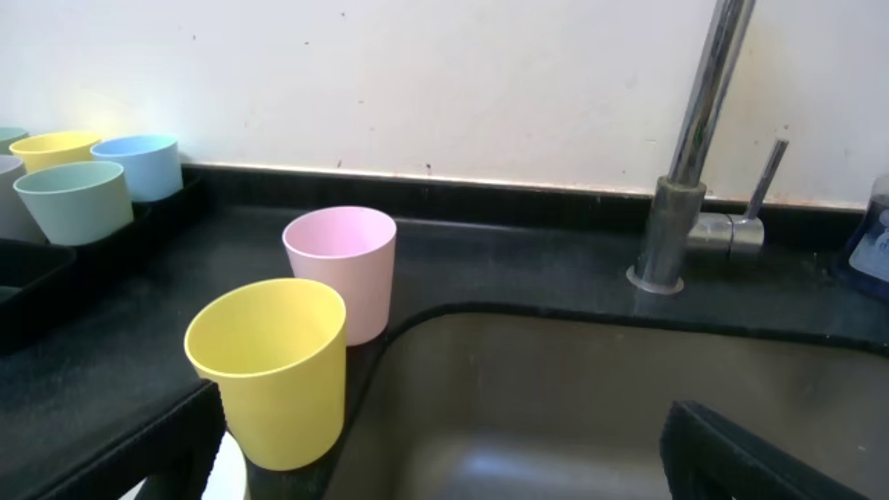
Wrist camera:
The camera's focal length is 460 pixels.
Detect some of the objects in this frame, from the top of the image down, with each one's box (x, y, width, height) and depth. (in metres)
- metal faucet: [626, 0, 162, 294], 0.367 m
- yellow cup: [10, 132, 91, 42], 0.481 m
- light blue cup: [92, 135, 91, 66], 0.460 m
- light green cup: [14, 161, 119, 85], 0.373 m
- dark blue bottle: [835, 175, 54, 125], 0.405 m
- light purple cup: [282, 207, 115, 139], 0.353 m
- black tray: [0, 239, 75, 115], 0.328 m
- yellow cup: [185, 279, 161, 192], 0.268 m
- sink basin: [325, 314, 564, 186], 0.318 m

